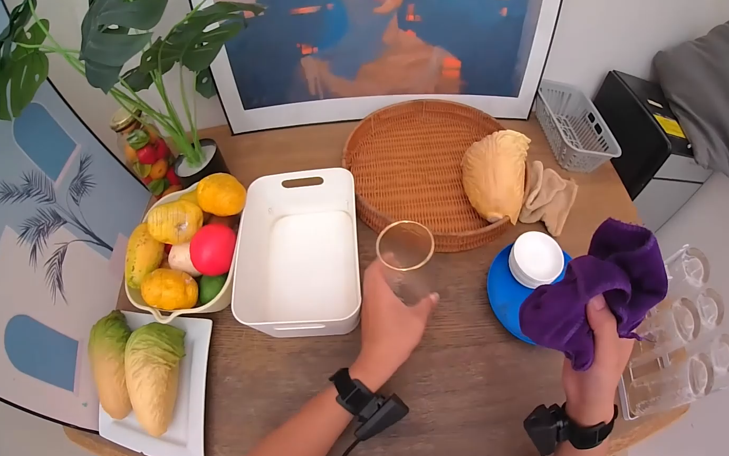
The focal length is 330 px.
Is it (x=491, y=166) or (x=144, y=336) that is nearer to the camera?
(x=144, y=336)

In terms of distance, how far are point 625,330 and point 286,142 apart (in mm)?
657

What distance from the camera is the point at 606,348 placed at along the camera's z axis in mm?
195

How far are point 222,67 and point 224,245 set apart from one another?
38.3 cm

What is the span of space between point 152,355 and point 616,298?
1.717 ft

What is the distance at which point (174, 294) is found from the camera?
397 millimetres

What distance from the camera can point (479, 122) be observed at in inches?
24.70

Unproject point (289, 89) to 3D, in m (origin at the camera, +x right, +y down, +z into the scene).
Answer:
(-0.161, -0.287, 0.623)

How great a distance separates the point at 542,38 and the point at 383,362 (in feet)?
2.131

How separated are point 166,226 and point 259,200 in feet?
0.515

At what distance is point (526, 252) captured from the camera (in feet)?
1.473

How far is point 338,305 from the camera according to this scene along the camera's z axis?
1.510 ft

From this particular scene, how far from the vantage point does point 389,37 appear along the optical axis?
0.532 metres

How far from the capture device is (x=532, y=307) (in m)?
0.226

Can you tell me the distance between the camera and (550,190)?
0.518m

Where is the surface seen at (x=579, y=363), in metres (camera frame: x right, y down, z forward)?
(0.176, 0.112, 0.209)

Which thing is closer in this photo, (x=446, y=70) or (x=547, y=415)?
(x=547, y=415)

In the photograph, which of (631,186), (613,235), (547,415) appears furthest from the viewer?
(631,186)

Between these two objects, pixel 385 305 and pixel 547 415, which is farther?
pixel 385 305

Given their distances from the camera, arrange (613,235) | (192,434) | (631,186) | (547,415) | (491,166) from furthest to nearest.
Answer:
(631,186) → (491,166) → (192,434) → (547,415) → (613,235)

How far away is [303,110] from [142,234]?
42.9 cm

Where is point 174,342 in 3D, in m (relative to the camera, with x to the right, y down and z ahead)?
(-0.281, 0.161, 0.394)

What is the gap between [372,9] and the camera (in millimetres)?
486
